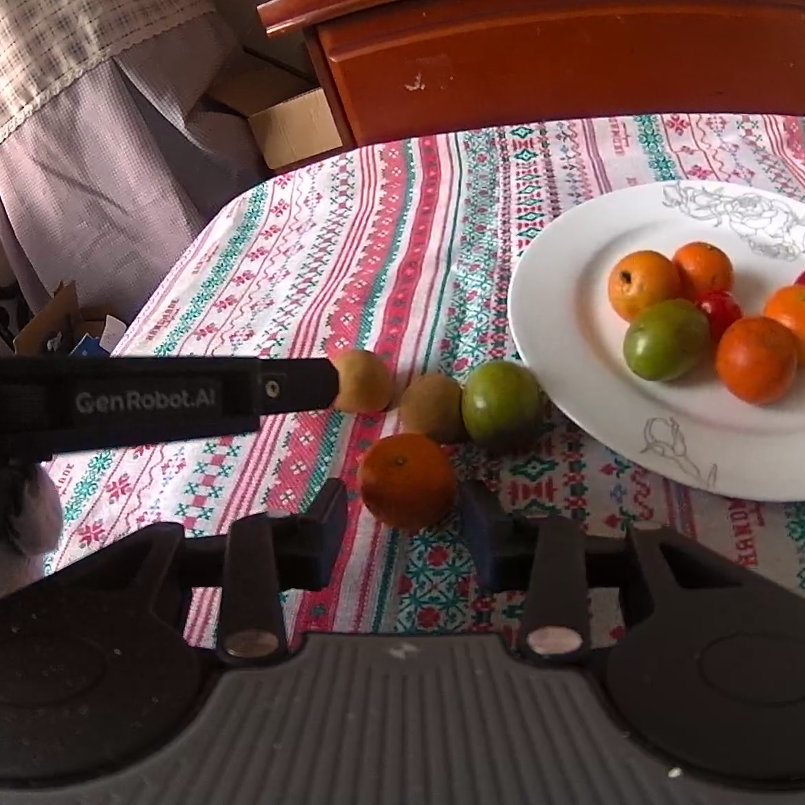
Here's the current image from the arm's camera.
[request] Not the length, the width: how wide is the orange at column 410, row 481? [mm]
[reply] 27 millimeters
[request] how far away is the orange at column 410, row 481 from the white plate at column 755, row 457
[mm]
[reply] 113 millimeters
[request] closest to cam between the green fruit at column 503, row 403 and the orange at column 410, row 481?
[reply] the orange
